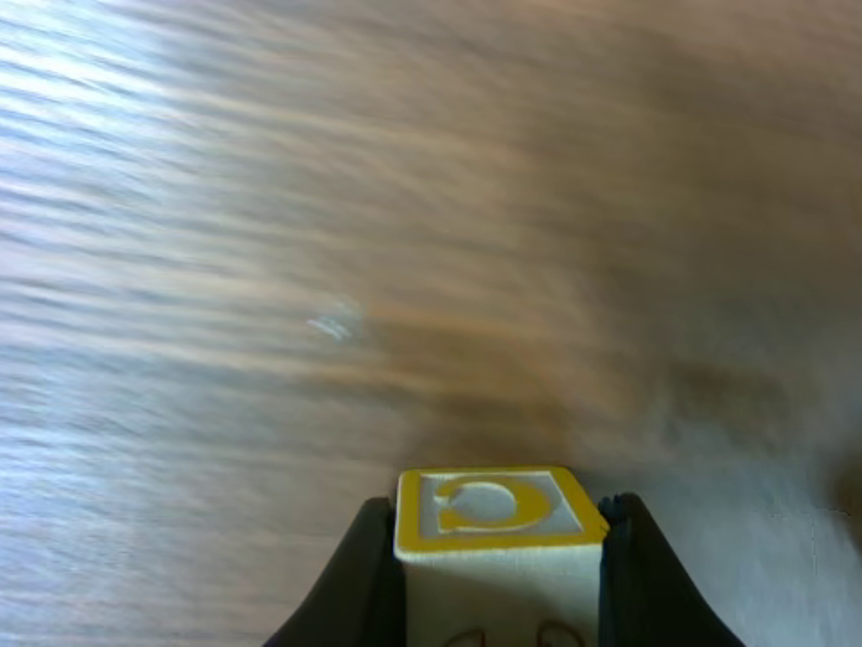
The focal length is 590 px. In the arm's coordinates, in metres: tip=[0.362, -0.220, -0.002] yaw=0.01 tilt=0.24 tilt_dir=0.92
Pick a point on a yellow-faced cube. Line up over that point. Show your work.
Yellow-faced cube: at (500, 527)
Where the gripper would land: (503, 531)
Offset right in the image ≈ -0.003 m
Offset up in the image ≈ 0.011 m
Image right, in the arm's axes = (cos(yaw), sin(yaw)) = (cos(0.01), sin(0.01)) = (1.000, 0.010)
Image up, in the arm's axes = (-sin(yaw), cos(yaw)) = (-0.010, 1.000)
Move = offset right × image right + offset up × image up = -0.003 × (1.000, 0.010) + 0.011 × (-0.010, 1.000) = (-0.003, 0.011) m
New position = tip + move = (0.362, -0.220) + (-0.003, 0.011) = (0.359, -0.209) m
Length of the move = √((-0.003)² + 0.011²) = 0.011 m
Lined up before the move (within 0.02 m)? 0.011 < 0.02, so yes
